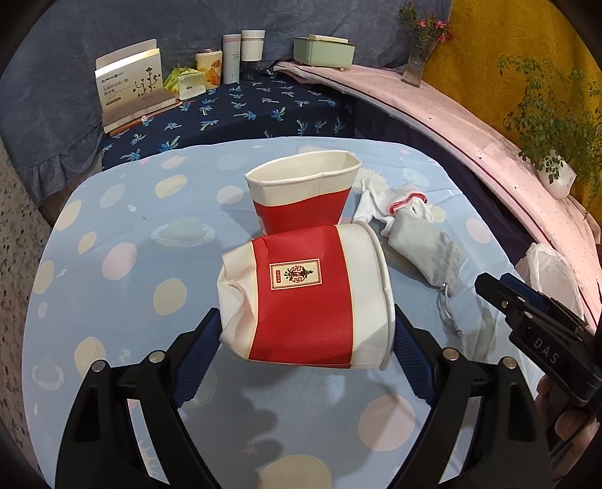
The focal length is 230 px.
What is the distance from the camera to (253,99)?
1.737 feet

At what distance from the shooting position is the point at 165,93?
460 mm

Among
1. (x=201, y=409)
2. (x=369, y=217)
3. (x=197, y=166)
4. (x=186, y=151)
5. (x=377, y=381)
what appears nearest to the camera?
(x=201, y=409)

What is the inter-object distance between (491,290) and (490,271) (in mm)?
133

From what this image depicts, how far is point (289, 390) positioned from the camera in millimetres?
139

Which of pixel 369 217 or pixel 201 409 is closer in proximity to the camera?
pixel 201 409

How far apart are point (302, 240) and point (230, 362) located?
0.340ft

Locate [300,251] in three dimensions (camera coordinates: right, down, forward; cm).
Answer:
(-0.1, 0.4, 12.5)

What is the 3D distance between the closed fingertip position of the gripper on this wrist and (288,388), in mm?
68

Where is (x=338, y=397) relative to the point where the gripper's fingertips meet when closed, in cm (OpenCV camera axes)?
(2.7, 7.6, 0.8)

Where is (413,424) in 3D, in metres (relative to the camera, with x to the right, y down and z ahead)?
(0.087, 0.141, 0.124)

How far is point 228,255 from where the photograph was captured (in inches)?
4.62

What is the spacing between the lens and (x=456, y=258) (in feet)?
0.696

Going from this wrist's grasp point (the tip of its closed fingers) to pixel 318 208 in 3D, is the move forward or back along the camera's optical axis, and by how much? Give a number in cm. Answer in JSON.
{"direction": "forward", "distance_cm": 4.0}

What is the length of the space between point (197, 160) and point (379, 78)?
2.669ft

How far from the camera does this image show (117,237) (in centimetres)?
20.1

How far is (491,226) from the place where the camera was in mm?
482

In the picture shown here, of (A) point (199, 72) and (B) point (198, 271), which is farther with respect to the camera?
(A) point (199, 72)

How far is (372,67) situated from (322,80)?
21.66 inches

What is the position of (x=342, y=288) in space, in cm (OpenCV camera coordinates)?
(2.0, 2.2, 11.2)

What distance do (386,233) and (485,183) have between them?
361 millimetres

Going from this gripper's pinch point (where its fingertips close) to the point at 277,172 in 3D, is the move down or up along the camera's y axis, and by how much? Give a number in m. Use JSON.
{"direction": "up", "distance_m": 0.084}

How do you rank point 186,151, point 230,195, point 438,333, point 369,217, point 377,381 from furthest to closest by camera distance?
point 186,151 → point 230,195 → point 369,217 → point 438,333 → point 377,381

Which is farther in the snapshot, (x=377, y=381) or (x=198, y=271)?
(x=198, y=271)

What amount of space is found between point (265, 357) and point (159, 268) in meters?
0.143

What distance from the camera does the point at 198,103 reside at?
0.495m

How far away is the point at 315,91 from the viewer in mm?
628
